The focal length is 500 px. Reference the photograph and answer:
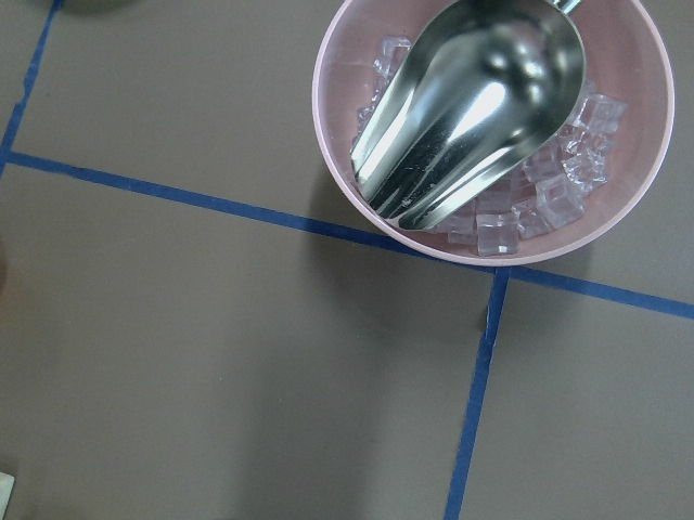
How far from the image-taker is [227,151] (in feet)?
1.276

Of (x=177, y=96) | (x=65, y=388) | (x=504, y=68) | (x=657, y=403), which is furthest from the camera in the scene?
(x=177, y=96)

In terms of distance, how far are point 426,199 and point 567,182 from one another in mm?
91

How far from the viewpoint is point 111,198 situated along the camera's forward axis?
1.278 feet

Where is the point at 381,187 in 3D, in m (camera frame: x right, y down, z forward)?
(0.020, -0.044, 0.311)

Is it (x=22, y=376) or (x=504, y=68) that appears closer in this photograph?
(x=504, y=68)

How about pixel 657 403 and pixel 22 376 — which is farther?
pixel 22 376

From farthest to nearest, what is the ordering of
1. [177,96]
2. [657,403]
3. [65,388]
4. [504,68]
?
[177,96], [65,388], [657,403], [504,68]

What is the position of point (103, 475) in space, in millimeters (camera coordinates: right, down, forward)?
(-175, 155, 358)

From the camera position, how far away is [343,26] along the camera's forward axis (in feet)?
0.995

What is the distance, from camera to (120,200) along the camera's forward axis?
15.30 inches

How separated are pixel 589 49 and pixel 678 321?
19.4 centimetres

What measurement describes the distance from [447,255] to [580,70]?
0.125 metres

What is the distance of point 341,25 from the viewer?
30.2 cm

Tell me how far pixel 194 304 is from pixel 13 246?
15.4cm

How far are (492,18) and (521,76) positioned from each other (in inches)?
1.45

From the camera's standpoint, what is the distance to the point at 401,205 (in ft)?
1.020

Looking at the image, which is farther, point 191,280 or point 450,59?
point 191,280

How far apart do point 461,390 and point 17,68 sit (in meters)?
0.436

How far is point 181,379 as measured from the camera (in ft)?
1.196

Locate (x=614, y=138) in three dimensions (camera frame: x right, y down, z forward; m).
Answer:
(0.167, -0.076, 0.315)

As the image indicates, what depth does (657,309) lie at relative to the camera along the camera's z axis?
0.349 metres

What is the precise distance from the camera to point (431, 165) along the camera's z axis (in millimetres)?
305
